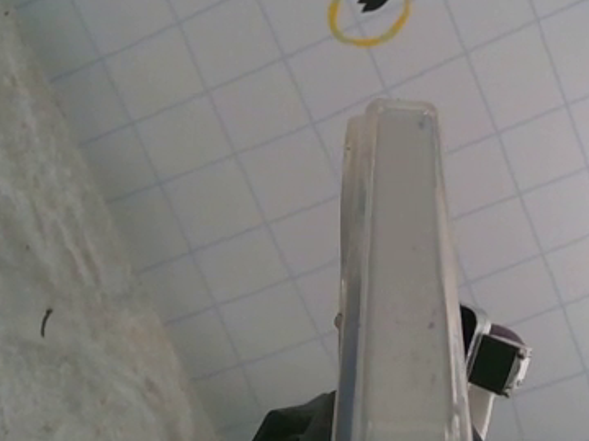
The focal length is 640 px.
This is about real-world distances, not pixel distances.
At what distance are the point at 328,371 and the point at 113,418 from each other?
0.250m

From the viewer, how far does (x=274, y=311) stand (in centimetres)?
69.8

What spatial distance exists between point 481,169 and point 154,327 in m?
0.351

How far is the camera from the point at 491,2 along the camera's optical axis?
1.919 ft

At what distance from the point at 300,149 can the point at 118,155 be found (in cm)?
19.1

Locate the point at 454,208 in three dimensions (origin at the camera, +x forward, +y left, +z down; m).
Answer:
(0.637, -0.162, -0.012)

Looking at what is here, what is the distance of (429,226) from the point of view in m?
0.076

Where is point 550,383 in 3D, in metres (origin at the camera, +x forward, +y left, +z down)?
(0.659, -0.273, 0.174)

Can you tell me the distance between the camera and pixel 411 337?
0.215 ft

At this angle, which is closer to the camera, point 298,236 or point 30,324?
point 30,324

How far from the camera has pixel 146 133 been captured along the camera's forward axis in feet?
2.233

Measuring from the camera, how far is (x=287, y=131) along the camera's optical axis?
0.652m

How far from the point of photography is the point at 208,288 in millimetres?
707

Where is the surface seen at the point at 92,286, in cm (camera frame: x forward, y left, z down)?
(56.3, 16.7, 5.5)

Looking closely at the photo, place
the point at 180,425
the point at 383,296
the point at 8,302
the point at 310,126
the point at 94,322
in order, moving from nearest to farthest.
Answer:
the point at 383,296
the point at 8,302
the point at 94,322
the point at 180,425
the point at 310,126

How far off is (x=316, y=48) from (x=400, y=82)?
88mm

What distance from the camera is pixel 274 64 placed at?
2.098 feet

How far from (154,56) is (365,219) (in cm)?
62.4

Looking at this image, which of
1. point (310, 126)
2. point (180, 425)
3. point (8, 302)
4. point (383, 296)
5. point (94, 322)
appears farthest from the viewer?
point (310, 126)

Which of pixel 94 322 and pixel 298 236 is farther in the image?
pixel 298 236

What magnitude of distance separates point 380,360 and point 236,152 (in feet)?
2.009

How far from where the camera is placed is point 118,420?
53.0 cm

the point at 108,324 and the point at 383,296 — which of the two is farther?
the point at 108,324
